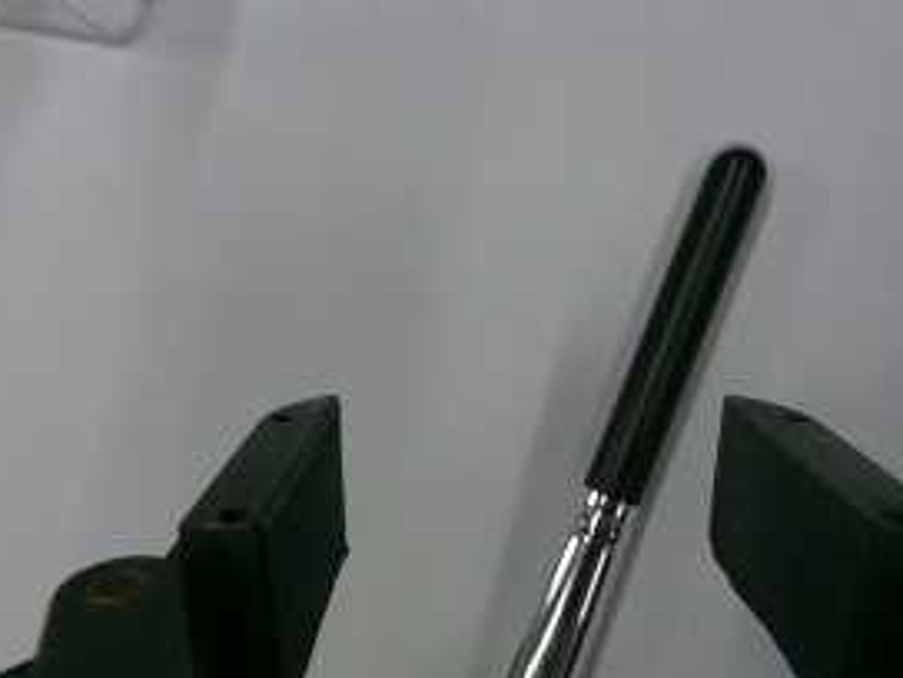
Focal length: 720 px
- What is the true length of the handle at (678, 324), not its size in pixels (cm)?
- Approx. 7.4 centimeters.
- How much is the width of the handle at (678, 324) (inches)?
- Approx. 0.4 inches.
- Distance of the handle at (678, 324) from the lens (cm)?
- Approx. 14.4 centimeters.
